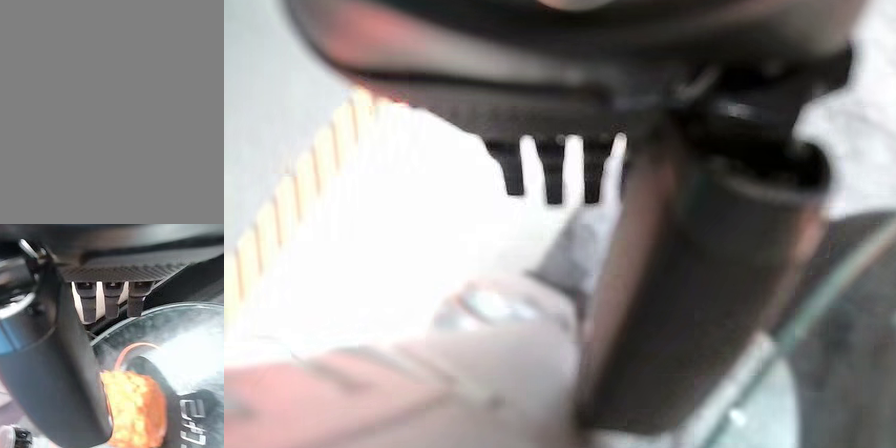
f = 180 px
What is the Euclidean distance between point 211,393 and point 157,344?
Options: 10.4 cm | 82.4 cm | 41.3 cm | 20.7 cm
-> 10.4 cm
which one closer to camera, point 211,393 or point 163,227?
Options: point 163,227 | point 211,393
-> point 163,227
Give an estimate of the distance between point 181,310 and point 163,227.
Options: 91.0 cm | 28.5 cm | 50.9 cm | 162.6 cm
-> 28.5 cm
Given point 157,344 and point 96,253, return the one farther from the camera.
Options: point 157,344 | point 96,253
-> point 157,344
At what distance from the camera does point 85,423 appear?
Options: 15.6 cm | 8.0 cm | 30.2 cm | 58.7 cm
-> 8.0 cm
